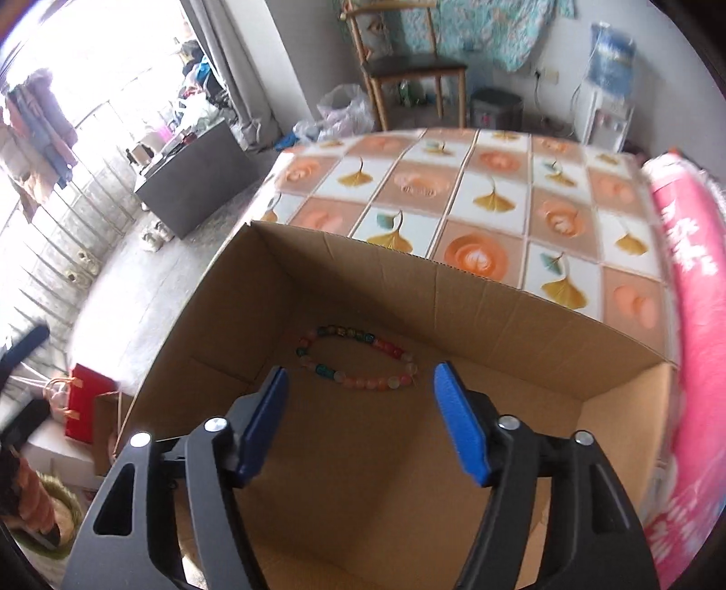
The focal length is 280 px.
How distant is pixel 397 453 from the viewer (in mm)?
194

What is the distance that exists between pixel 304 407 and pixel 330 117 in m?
1.394

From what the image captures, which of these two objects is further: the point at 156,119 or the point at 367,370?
the point at 156,119

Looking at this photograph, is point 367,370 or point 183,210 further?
point 183,210

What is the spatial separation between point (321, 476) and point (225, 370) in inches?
4.66

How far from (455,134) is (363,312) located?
37.1 centimetres

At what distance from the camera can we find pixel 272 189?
1.353 ft

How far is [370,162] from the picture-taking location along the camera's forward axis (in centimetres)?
39.1

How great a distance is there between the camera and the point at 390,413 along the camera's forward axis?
213 mm

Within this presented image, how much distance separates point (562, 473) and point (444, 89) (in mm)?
1653

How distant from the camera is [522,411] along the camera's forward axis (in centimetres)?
18.5

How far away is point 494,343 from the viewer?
0.176m

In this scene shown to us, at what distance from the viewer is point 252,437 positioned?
7.0cm

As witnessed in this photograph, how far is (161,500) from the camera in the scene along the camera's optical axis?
0.144 ft

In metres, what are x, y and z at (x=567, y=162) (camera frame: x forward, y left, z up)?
(0.315, -0.321, 0.211)

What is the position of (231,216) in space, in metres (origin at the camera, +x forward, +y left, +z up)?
(1.198, 0.631, 0.380)

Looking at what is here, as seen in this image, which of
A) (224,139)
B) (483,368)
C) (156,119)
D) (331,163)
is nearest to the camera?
(483,368)

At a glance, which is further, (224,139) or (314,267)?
(224,139)

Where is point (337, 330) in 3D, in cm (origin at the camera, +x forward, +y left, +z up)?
(25.5, 2.3, -3.3)

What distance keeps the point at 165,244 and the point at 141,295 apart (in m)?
0.326

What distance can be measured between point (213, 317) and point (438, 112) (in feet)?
5.068

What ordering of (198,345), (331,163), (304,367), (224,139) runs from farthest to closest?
(224,139) → (331,163) → (304,367) → (198,345)

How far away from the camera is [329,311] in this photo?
0.886ft
